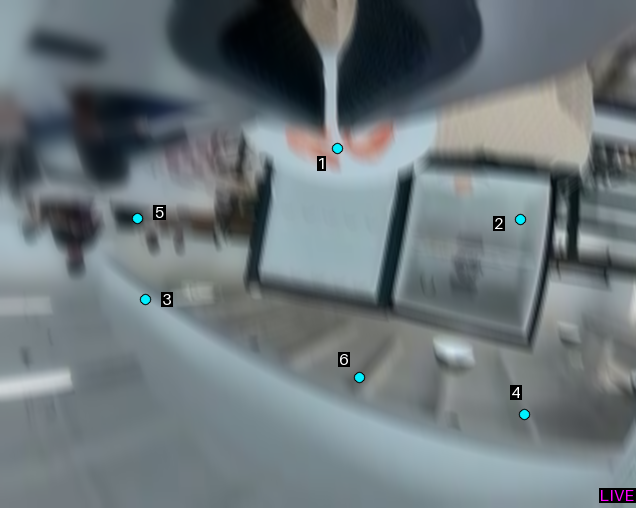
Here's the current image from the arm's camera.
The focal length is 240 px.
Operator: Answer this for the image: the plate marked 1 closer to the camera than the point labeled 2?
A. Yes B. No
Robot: A. Yes
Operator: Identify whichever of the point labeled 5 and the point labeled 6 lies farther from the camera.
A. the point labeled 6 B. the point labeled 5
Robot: A. the point labeled 6
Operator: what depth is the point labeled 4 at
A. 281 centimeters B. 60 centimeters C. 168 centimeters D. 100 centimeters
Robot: A. 281 centimeters
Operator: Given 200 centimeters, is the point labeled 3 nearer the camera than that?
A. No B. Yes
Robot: A. No
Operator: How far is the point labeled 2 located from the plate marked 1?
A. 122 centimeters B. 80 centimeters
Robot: B. 80 centimeters
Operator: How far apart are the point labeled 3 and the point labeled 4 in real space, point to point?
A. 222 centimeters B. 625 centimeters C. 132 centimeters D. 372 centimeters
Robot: B. 625 centimeters
